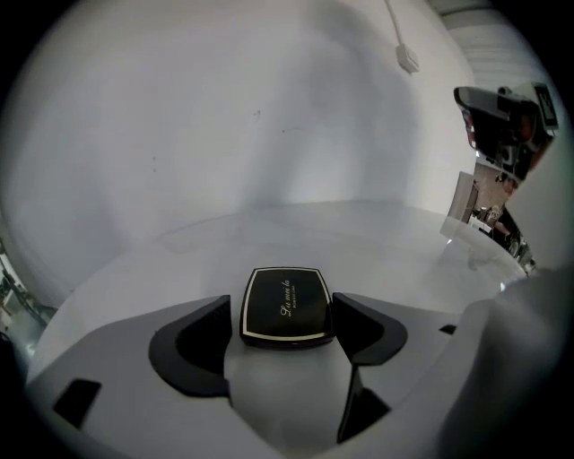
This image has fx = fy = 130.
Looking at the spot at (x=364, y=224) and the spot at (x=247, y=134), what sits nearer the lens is the spot at (x=247, y=134).
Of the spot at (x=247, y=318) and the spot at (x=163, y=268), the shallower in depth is the spot at (x=247, y=318).
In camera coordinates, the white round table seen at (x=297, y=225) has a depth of 286 millimetres.
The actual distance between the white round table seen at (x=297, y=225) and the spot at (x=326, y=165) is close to 189 millimetres.
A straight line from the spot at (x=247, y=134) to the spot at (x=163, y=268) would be 305 millimetres long.
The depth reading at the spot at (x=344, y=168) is 349 millimetres.
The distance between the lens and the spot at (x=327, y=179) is 355 millimetres.
